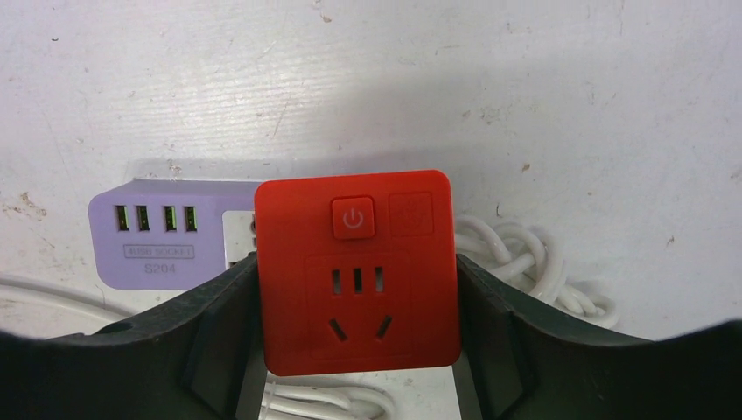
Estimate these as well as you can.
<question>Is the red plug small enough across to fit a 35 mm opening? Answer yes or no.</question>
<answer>no</answer>
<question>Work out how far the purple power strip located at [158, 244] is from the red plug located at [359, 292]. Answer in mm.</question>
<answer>The estimated distance from the red plug located at [359, 292] to the purple power strip located at [158, 244] is 119 mm.</answer>
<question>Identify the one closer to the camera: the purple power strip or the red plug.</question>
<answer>Between the purple power strip and the red plug, the one that comes first in depth is the red plug.</answer>
